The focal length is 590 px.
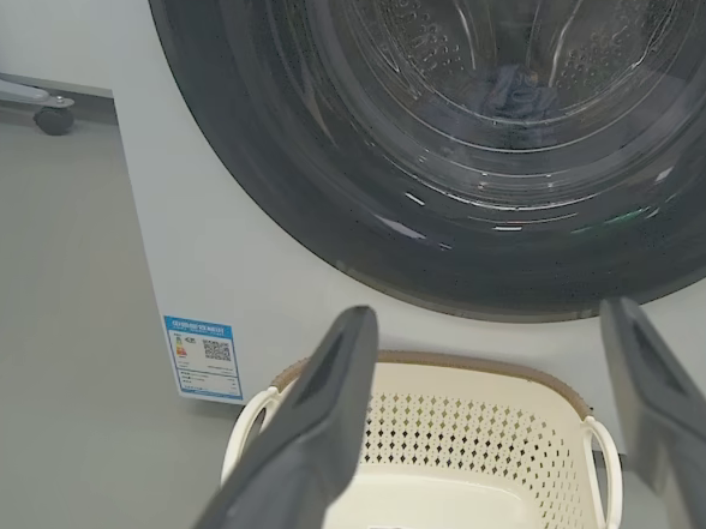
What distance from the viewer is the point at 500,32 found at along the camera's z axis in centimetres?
43.3

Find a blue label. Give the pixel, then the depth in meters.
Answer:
(202, 355), 0.608 meters

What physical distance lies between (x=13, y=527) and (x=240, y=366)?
0.21 metres

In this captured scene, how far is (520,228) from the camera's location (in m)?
0.46

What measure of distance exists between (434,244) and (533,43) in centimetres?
17.7

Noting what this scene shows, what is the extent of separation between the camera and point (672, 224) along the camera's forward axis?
1.334 ft

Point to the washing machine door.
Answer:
(209, 53)

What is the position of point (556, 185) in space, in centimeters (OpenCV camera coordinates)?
(16.3, -6.4, 44.8)

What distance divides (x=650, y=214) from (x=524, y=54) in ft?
0.52

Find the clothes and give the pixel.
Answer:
(512, 97)

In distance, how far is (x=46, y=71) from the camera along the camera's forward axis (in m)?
1.10

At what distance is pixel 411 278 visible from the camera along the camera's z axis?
0.49 meters

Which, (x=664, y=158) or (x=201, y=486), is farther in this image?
(x=201, y=486)

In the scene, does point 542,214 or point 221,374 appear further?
point 221,374

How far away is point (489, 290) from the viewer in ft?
1.56

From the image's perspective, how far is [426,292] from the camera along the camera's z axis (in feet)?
1.61

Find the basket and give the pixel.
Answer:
[546,444]

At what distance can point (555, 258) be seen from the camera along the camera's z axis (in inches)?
17.84

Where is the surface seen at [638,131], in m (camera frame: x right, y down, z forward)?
(0.216, -0.102, 0.412)

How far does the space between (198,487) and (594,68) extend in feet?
1.64
